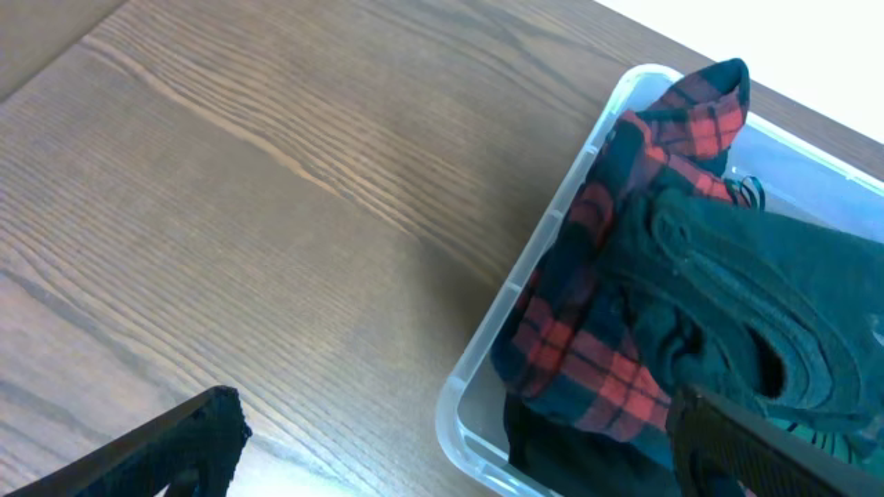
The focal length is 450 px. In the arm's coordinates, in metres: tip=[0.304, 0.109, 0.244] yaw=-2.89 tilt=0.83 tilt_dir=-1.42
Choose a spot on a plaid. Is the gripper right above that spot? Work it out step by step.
Plaid: pixel (567, 361)
Where the gripper would land: (404, 417)
Error right in the image: about 0.082 m
Error up in the image: about 0.029 m
Image right, in the arm's axes = (cos(yaw), sin(yaw)) = (cos(-2.89), sin(-2.89)) = (-0.969, -0.249)
Image up, in the arm's axes = (-sin(yaw), cos(yaw)) = (0.249, -0.969)
Move = error right * image right + error up * image up = 0.082 * (-0.969, -0.249) + 0.029 * (0.249, -0.969) = (-0.072, -0.049) m
Target = tip + move = (0.304, 0.109) + (-0.072, -0.049) = (0.232, 0.060) m
Distance to move = sqrt((-0.072)^2 + (-0.049)^2) = 0.087 m
Lined up (within 0.02 m)? 0.087 >= 0.02, so no
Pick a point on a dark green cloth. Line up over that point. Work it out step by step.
Dark green cloth: pixel (753, 285)
Where the gripper would land: (404, 417)
Error right in the image: about 0.158 m
Error up in the image: about 0.060 m
Image right, in the arm's axes = (cos(yaw), sin(yaw)) = (cos(-2.89), sin(-2.89)) = (-0.969, -0.249)
Image up, in the arm's axes = (-sin(yaw), cos(yaw)) = (0.249, -0.969)
Move = error right * image right + error up * image up = 0.158 * (-0.969, -0.249) + 0.060 * (0.249, -0.969) = (-0.138, -0.097) m
Target = tip + move = (0.304, 0.109) + (-0.138, -0.097) = (0.166, 0.012) m
Distance to move = sqrt((-0.138)^2 + (-0.097)^2) = 0.169 m
Lined up already (within 0.02 m)? 0.169 >= 0.02, so no
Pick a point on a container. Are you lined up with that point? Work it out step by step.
Container: pixel (821, 191)
Where the gripper would land: (404, 417)
Error right in the image: about 0.264 m
Error up in the image: about 0.142 m
Image right, in the arm's axes = (cos(yaw), sin(yaw)) = (cos(-2.89), sin(-2.89)) = (-0.969, -0.249)
Image up, in the arm's axes = (-sin(yaw), cos(yaw)) = (0.249, -0.969)
Move = error right * image right + error up * image up = 0.264 * (-0.969, -0.249) + 0.142 * (0.249, -0.969) = (-0.220, -0.203) m
Target = tip + move = (0.304, 0.109) + (-0.220, -0.203) = (0.084, -0.094) m
Distance to move = sqrt((-0.220)^2 + (-0.203)^2) = 0.299 m
Lined up (within 0.02 m)? 0.299 >= 0.02, so no
